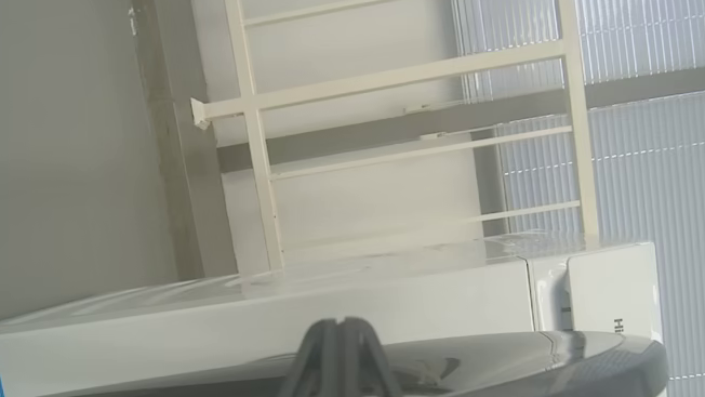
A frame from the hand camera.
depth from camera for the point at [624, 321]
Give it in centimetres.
45.5cm.

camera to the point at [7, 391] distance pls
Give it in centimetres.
52.6cm.

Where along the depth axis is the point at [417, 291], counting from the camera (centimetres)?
47.4cm.

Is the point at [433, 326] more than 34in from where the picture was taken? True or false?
False.

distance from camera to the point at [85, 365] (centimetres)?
51.5cm.

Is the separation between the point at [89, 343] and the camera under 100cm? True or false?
True.

